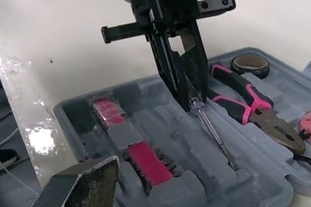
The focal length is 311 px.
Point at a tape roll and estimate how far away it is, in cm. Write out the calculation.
Pixel: (249, 64)
Edges: (232, 60), (269, 68)
Size in the image = √((269 - 232)² + (68 - 60)²) = 38 px
Physical size ≈ 4.3 cm
Depth = focal length · physical size / size in the image = 311 · 4.3 / 38 = 35.2 cm
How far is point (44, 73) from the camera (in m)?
0.385
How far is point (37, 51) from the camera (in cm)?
42.9
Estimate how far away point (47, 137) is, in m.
0.296
